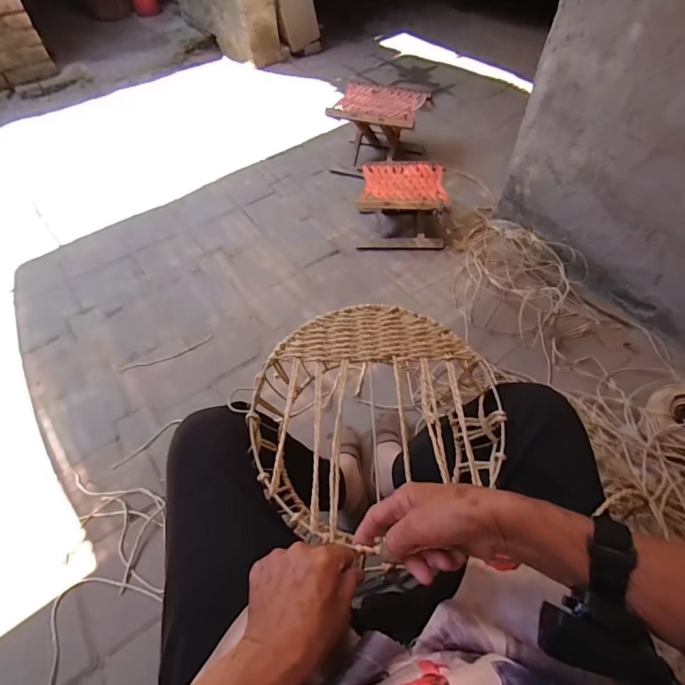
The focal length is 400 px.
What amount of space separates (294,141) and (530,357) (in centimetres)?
142.4

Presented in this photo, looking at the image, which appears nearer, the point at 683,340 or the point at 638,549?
the point at 638,549

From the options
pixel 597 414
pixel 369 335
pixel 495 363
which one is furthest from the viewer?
pixel 495 363

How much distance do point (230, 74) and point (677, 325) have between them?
2.409m

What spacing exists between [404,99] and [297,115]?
66.5cm

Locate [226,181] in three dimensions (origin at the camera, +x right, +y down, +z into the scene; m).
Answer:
(-0.448, -0.622, 1.565)

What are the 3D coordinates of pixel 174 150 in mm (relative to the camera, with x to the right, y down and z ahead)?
(-779, -889, 1880)

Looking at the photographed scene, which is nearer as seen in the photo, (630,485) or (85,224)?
(630,485)

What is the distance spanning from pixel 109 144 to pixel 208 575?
6.889ft

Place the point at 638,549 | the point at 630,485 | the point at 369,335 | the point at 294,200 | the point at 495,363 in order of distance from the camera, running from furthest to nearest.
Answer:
1. the point at 294,200
2. the point at 495,363
3. the point at 630,485
4. the point at 369,335
5. the point at 638,549

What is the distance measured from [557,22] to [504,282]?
637 mm

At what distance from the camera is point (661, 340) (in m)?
1.149

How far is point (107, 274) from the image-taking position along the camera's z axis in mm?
1322

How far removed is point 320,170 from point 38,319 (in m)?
1.138

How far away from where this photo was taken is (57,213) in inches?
60.58

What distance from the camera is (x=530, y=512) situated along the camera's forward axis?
1.016ft

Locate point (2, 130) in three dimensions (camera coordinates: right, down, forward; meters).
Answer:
(-1.606, -1.002, 1.911)

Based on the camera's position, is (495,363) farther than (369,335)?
Yes

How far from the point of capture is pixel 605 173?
3.404 ft

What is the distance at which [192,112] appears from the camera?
2.072 meters

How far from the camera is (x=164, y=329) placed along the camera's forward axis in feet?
3.863

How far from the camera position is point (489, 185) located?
5.133 feet

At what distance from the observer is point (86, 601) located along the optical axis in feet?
2.523
